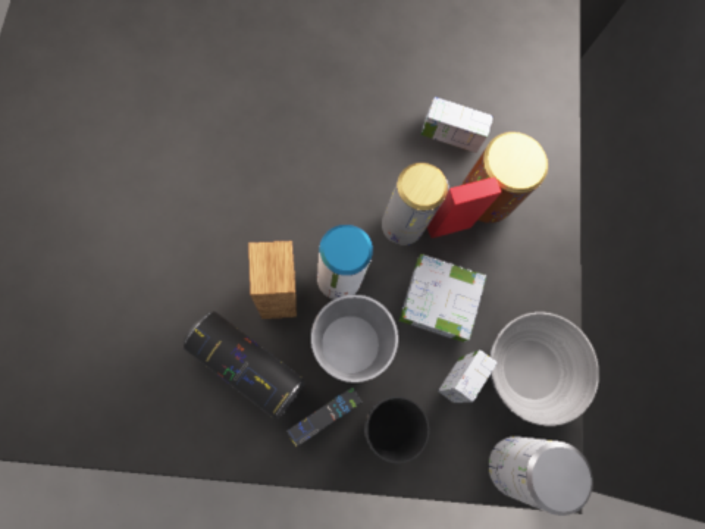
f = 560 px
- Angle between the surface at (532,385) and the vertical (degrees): 90
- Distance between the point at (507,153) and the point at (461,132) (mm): 101
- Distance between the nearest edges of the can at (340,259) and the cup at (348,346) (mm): 7
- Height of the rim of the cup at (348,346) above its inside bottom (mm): 63
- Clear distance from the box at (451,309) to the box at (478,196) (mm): 31
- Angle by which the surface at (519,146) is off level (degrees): 0
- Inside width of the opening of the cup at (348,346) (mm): 88
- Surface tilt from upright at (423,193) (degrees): 90
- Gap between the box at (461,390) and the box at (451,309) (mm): 18
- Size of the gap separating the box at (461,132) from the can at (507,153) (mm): 26
